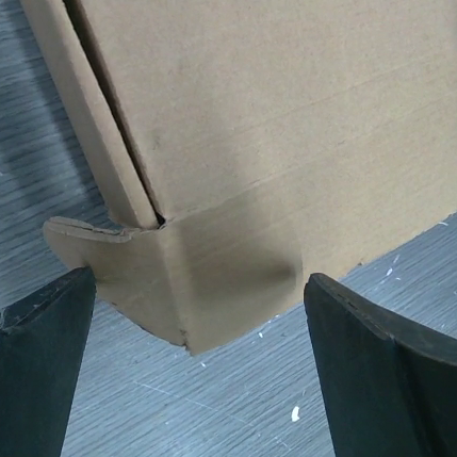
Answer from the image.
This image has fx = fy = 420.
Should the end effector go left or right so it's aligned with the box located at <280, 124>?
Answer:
Right
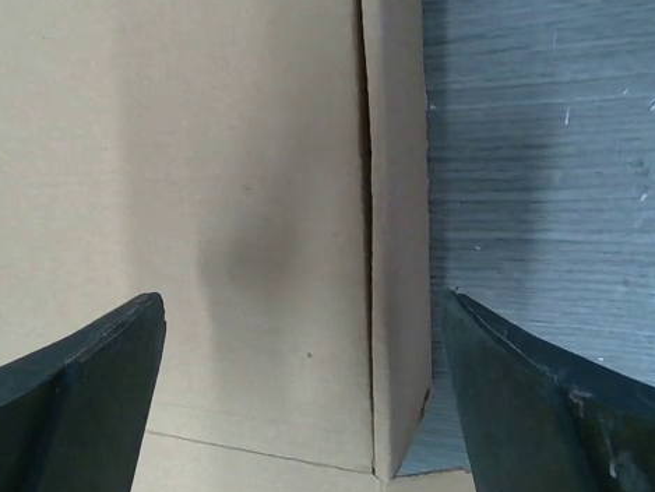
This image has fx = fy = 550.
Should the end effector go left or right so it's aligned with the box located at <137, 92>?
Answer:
Left
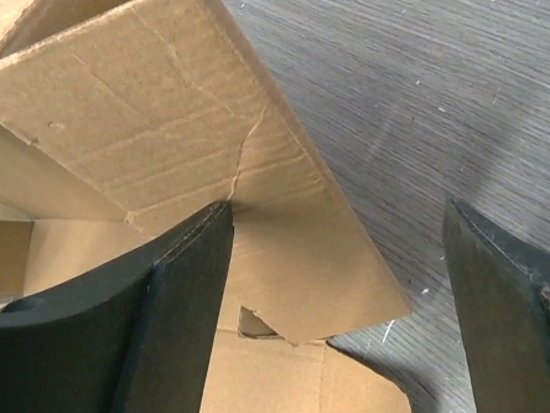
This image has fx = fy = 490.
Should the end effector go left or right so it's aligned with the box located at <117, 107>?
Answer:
Left
